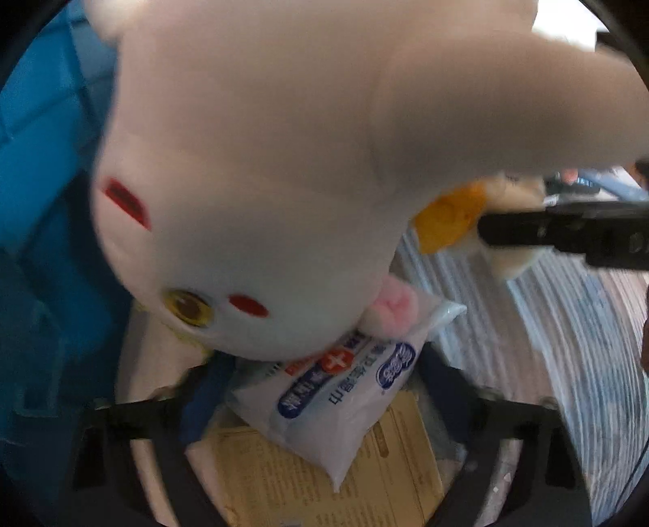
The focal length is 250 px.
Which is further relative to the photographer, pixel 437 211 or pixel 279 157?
pixel 437 211

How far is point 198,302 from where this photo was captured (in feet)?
0.23

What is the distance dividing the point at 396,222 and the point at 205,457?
0.466 ft

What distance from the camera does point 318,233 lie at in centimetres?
6.0

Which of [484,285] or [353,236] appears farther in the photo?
[484,285]

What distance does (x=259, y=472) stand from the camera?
8.7 cm

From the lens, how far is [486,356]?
11.3 centimetres

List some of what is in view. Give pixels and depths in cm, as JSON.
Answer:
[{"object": "white plush", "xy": [264, 170], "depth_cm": 4.8}, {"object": "tissue pack", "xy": [340, 402], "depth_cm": 8.3}]

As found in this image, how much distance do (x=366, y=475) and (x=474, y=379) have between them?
7.5cm

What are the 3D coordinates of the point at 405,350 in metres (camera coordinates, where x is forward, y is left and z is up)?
(0.096, -0.034, -0.031)

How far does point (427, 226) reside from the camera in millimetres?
116

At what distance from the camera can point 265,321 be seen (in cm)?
7.5

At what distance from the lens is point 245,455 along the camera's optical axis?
93mm

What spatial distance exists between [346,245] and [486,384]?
0.371 feet

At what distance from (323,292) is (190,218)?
42 mm

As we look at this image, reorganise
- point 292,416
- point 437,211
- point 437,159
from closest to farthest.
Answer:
point 437,159 < point 292,416 < point 437,211

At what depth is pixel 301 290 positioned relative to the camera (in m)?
0.07

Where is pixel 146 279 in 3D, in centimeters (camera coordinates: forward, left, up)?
(6.6, 5.8, -0.2)
